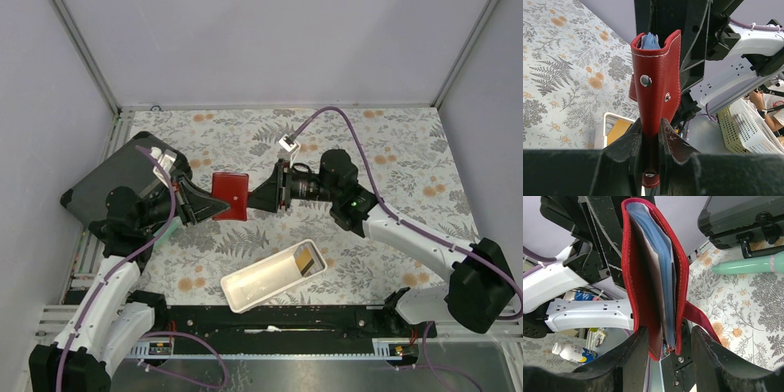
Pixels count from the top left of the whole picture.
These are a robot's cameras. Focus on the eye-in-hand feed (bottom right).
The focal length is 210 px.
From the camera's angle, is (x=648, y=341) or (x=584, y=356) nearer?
(x=648, y=341)

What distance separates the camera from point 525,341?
210.9cm

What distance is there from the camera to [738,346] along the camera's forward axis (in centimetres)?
40.7

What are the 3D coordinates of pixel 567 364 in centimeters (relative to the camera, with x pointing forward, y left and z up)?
(215.8, 85.7, -71.3)

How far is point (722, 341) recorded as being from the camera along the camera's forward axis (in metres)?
0.441

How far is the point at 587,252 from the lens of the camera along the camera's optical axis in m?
0.323

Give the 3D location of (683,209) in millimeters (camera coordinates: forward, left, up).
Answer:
(647, -95, 257)

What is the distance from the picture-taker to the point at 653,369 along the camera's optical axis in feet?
1.852

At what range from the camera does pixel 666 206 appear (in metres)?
0.637

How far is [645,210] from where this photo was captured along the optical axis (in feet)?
0.441

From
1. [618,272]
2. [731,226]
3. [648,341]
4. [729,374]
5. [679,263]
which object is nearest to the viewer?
[729,374]

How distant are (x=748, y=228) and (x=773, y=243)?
0.064m

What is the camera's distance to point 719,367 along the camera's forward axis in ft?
0.230

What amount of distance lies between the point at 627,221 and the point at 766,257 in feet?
1.235

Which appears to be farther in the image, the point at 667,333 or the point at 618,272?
the point at 618,272

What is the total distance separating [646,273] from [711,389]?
78 mm

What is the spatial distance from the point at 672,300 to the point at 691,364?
0.393 meters
